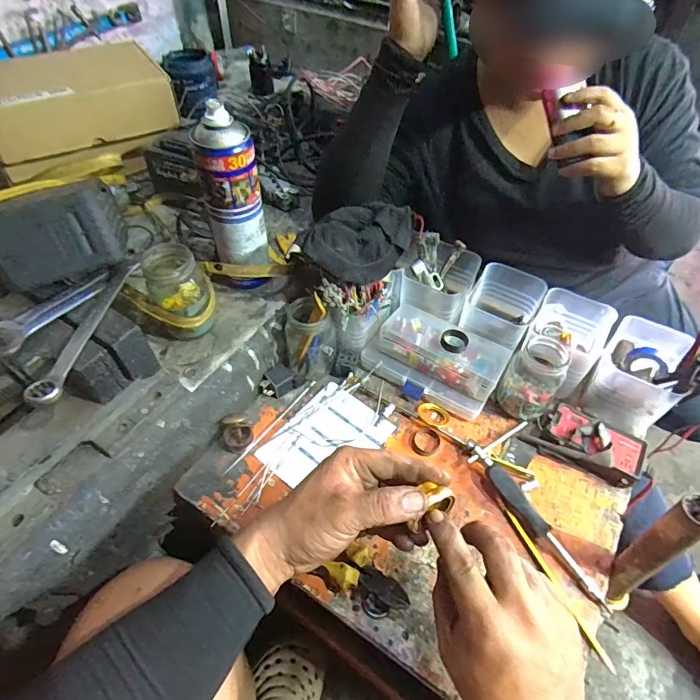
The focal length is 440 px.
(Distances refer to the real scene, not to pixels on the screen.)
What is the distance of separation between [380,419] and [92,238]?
37.1cm

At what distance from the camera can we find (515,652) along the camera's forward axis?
0.288 m

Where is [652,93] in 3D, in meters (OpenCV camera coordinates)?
(0.399, -0.338, 0.575)

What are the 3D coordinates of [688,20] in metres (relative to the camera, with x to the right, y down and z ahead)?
(1.150, -1.120, 1.484)

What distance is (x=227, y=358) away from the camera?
20.64 inches

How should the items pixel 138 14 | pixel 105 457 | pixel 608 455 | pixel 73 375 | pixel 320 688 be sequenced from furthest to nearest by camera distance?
pixel 138 14 → pixel 320 688 → pixel 608 455 → pixel 105 457 → pixel 73 375

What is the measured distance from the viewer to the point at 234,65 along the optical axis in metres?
1.062

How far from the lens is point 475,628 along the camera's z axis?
0.299 meters

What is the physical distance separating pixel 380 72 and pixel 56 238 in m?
0.401

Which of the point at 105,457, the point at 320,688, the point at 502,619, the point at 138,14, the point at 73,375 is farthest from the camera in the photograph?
the point at 138,14

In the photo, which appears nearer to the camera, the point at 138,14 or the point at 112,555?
the point at 112,555

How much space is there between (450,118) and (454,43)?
0.303ft

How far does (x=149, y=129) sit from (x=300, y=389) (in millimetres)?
502

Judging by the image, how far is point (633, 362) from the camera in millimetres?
563

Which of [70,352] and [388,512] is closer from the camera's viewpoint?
[388,512]

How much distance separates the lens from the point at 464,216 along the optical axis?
2.202 ft

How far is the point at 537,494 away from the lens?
1.622 feet

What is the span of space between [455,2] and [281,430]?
2.012 ft

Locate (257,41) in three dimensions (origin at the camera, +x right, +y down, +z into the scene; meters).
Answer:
(-0.218, -0.728, 1.031)

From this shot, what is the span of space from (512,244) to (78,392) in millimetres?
609

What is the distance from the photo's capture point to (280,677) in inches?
28.55

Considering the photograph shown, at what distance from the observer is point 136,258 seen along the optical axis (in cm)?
48.9

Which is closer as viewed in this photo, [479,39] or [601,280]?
[479,39]
